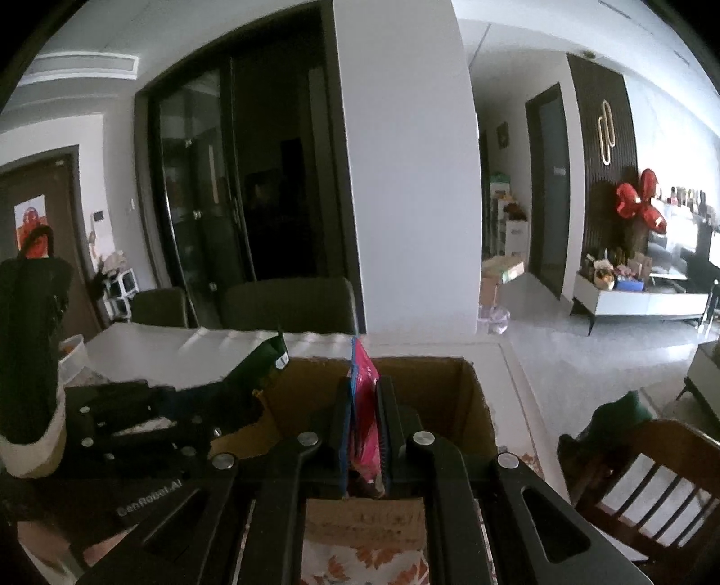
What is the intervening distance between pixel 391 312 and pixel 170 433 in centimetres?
136.8

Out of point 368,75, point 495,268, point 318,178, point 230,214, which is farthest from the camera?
point 495,268

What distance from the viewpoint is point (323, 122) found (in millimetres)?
1180

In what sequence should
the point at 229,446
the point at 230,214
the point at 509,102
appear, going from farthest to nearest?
the point at 509,102 → the point at 230,214 → the point at 229,446

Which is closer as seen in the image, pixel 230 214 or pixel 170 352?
pixel 170 352

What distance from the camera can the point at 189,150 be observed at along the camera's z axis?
1311 millimetres

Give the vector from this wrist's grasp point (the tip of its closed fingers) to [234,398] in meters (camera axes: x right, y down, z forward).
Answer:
(-0.076, 0.014, 0.012)

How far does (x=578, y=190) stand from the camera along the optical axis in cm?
162.6

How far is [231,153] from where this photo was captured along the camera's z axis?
1.297 metres

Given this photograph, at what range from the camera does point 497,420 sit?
1.146 ft

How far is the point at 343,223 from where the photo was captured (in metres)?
1.282

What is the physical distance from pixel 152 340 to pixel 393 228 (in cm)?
108.9

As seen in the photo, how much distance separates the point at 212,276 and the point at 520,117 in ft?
12.176

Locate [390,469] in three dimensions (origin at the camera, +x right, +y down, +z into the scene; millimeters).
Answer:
(8, 46, 71)

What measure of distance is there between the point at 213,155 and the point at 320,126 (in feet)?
2.312

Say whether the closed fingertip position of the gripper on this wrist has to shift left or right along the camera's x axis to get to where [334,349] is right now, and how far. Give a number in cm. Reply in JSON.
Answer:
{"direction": "left", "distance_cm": 6.3}

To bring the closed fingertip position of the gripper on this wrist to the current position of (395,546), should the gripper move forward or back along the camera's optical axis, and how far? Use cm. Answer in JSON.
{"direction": "forward", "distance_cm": 6.4}

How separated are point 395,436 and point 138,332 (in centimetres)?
104.5

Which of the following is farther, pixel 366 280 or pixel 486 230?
pixel 486 230

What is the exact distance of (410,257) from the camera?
4.263ft

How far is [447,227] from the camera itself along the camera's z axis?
1207 millimetres

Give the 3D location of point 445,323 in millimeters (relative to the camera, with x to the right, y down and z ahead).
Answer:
(428, 71, 1427)

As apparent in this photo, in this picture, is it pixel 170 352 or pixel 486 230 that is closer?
pixel 170 352

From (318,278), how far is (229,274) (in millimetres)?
1264

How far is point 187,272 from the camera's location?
171.5 centimetres

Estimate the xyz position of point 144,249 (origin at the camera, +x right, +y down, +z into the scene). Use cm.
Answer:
(-162.9, -44.8, 154.6)

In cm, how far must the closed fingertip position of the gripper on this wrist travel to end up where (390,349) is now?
43.4
